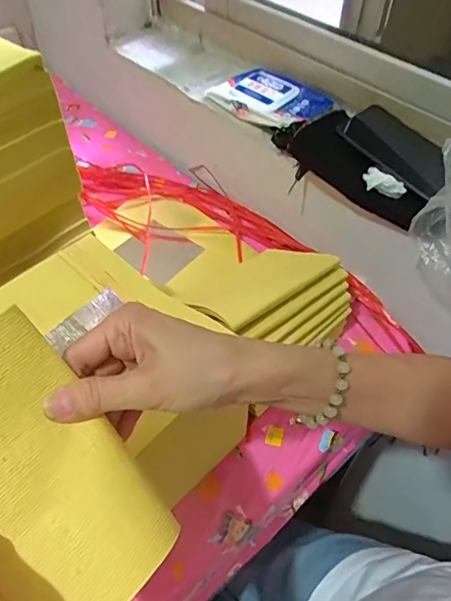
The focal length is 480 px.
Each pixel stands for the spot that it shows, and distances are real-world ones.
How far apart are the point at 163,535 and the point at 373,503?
68.5cm

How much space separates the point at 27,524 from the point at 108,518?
0.041 meters

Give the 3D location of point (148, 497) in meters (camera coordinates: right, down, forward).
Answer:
(-0.044, 0.113, 0.272)

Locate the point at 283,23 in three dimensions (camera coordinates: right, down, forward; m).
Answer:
(0.077, -0.365, 0.625)

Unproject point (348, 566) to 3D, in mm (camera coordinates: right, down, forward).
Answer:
(147, 318, 567)

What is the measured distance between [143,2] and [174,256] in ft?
1.585

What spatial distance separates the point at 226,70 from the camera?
2.454 feet

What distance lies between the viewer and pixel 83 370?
28.3cm

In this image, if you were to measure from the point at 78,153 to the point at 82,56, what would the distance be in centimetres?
22.9

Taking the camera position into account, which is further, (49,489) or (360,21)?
(360,21)

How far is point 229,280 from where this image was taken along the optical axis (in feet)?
2.165

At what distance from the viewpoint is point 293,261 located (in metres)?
0.563

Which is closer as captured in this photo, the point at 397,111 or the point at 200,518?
the point at 200,518

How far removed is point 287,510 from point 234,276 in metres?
0.303

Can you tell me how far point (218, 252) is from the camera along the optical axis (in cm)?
68.8

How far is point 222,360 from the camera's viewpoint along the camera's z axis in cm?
27.1

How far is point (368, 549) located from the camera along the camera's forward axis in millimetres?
584

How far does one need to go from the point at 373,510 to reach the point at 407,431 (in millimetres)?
614

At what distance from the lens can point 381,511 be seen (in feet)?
2.773

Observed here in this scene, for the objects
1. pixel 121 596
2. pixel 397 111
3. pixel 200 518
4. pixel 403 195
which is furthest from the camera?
pixel 397 111

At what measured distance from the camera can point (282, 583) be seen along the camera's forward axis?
59.7 centimetres

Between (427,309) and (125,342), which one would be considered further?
(427,309)

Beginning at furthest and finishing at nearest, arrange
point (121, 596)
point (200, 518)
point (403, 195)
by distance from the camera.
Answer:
1. point (403, 195)
2. point (200, 518)
3. point (121, 596)
